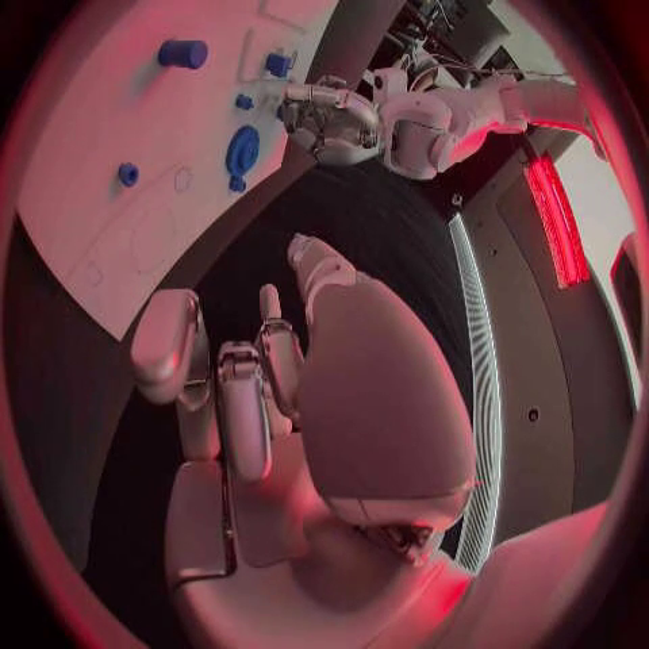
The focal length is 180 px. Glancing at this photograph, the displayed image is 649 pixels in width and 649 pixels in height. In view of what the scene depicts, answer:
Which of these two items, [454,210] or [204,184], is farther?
[454,210]

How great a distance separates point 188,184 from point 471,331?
1912 millimetres

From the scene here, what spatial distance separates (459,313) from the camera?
1353 mm

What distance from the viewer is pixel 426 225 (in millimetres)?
1669

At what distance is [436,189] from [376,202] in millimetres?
1550

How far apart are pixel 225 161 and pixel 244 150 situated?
0.03 m

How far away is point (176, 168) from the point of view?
12.4cm

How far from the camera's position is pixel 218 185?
0.21m

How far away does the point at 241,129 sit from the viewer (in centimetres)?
17.4

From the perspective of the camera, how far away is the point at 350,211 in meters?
1.12

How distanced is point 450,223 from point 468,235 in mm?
446

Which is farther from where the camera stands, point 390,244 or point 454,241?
point 454,241

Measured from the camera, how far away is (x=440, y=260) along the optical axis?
150.7cm

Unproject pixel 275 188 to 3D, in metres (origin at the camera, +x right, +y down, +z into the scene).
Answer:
(-0.108, -0.272, 0.405)

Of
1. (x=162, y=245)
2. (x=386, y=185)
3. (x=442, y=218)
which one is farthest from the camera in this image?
(x=442, y=218)

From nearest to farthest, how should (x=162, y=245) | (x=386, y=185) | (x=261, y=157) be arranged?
(x=162, y=245), (x=261, y=157), (x=386, y=185)

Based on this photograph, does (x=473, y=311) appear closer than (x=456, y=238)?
Yes

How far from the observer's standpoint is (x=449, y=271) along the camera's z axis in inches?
60.68

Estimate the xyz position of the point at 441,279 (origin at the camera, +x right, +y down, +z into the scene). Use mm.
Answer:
(1083, -315, 1383)

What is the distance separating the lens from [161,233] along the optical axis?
151 mm

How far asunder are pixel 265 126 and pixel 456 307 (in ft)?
5.74

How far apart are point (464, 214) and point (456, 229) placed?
25.9 cm

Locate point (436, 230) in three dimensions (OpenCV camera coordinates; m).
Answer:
(1.360, -0.865, 1.761)
